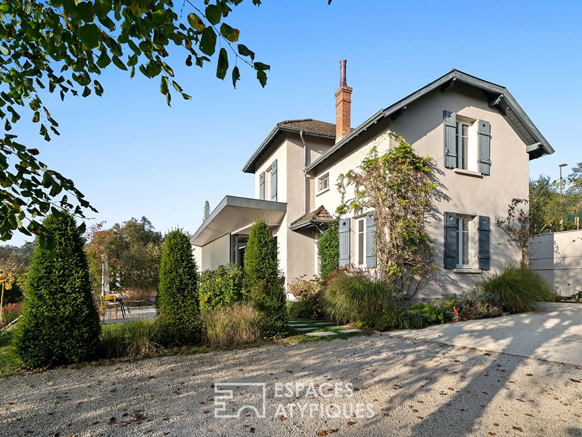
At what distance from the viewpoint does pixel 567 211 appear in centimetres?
2521

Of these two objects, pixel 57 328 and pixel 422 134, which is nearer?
pixel 57 328

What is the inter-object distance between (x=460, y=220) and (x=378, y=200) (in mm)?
3090

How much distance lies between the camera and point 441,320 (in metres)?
8.74

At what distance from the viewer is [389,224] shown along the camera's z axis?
31.2 ft

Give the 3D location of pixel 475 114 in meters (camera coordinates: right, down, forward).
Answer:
(5.81, -3.27, 11.38)

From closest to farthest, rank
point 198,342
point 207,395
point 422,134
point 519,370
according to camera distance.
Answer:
point 207,395, point 519,370, point 198,342, point 422,134

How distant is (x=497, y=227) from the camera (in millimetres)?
11401

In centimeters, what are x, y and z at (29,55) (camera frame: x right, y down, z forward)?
(-231, -144, 324)

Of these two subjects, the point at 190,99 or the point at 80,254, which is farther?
the point at 80,254

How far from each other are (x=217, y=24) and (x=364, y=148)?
921 centimetres

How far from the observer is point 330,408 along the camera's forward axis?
394 cm

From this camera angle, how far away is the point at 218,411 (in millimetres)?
3892

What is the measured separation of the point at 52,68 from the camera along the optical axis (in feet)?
11.8

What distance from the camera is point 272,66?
2382mm

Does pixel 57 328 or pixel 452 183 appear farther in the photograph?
pixel 452 183

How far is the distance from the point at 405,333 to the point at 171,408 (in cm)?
532

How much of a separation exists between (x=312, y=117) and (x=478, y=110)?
7117 mm

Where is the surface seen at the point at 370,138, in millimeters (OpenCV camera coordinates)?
(2341, -2351, 10687)

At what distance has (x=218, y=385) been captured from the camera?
465cm

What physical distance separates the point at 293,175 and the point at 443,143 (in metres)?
5.11

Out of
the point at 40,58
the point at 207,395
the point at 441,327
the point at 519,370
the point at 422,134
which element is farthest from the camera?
the point at 422,134

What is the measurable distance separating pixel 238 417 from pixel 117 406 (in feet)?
4.60
